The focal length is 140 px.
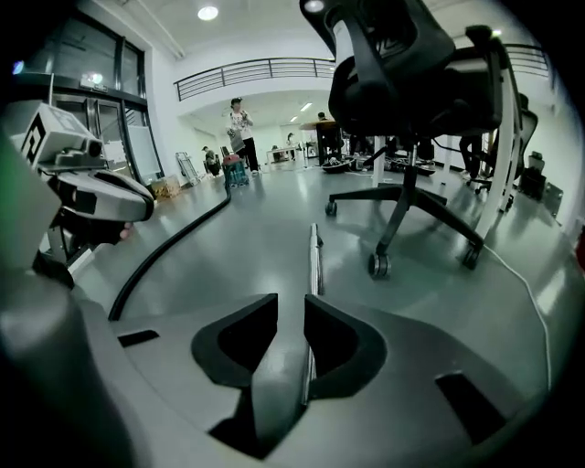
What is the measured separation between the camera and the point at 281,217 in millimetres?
731

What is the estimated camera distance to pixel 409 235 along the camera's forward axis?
436mm

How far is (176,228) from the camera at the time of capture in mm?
875

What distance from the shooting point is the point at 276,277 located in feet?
1.27

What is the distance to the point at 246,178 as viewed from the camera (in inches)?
69.72

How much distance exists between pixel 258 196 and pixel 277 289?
3.229 feet

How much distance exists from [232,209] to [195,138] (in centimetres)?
570.7

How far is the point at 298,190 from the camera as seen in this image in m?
1.14

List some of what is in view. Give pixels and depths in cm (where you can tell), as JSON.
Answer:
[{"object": "person", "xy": [240, 123]}, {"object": "metal wand tube", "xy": [314, 261], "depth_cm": 38.3}, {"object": "floor", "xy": [228, 237], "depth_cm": 63.4}, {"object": "office chair", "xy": [402, 100]}, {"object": "black hose", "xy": [164, 249], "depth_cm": 60.4}, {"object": "white cable", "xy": [531, 295]}]

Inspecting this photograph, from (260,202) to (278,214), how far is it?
1.019 ft

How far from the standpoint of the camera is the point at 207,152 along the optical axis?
5.06 meters

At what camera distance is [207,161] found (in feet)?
16.77

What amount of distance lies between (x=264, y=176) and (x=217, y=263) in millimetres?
1922

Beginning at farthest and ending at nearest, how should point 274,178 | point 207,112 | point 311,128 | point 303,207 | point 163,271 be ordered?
point 207,112 > point 311,128 > point 274,178 > point 303,207 > point 163,271

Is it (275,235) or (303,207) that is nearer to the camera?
(275,235)

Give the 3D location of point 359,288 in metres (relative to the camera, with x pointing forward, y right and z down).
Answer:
(0.309, 0.179, 0.149)

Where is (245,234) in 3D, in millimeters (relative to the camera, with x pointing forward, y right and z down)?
(631, -200, 26)

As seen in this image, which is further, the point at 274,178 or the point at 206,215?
the point at 274,178
